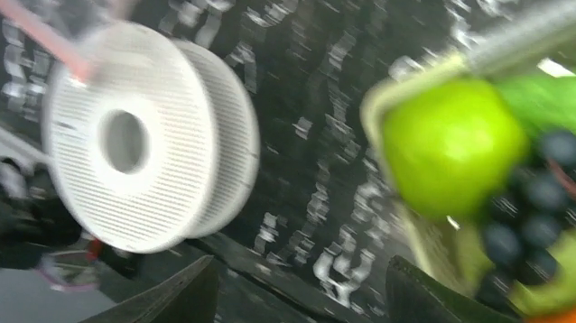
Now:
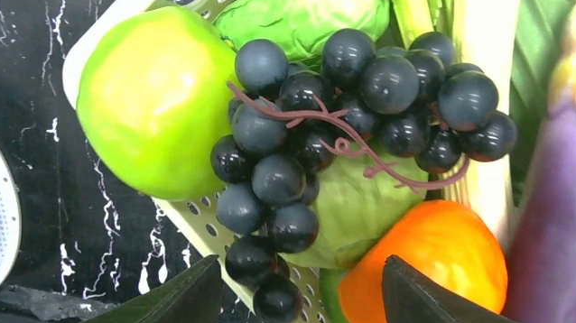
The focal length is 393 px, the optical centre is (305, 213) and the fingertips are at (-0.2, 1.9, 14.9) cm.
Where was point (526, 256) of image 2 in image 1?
out of view
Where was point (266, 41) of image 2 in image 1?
[571, 134]
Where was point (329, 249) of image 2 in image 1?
[541, 293]
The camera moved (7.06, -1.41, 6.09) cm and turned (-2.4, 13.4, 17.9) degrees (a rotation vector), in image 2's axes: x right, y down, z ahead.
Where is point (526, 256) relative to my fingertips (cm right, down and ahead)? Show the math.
Same point in image 1: out of view, so can't triangulate
Depth ~ 16.8 cm
Right of the camera = (x - centre x) * depth / focal length = (526 - 305) * 16.8 / 393 = 9.4 cm
Down from the camera = (y - centre y) * depth / focal length = (256 - 213) * 16.8 / 393 = 1.8 cm
From the fingertips = (right, down, depth) - fingertips = (9.4, 1.8, 16.8) - (-0.2, 1.9, 14.9) = (9.6, -0.1, 1.9) cm
Between the fingers? no
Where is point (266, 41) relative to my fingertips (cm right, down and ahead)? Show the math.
Same point in image 1: (571, 134)
Lens distortion: small
Without the rotation = (571, 134) rotated by (2.4, -13.4, -17.9) degrees = (423, 69)
Disparity in x = 423 - 266 = 157 px
Pixels from centre = 423 - 305 = 118 px
Depth = (focal length * move right - pixels from centre * move ahead) / disparity = (393 * 7.06 - 118 * 6.09) / 157 = (2774.58 - 718.62) / 157 = 2055.96 / 157 = 13.1 cm
Right of the camera = (x - centre x) * depth / focal length = (266 - 305) * 13.1 / 393 = -1.3 cm
Down from the camera = (y - centre y) * depth / focal length = (41 - 213) * 13.1 / 393 = -5.7 cm
From the fingertips = (right, down, depth) - fingertips = (-1.3, -5.7, 13.1) - (-0.2, 1.9, 14.9) = (-1.1, -7.6, -1.8) cm
Between the fingers? no
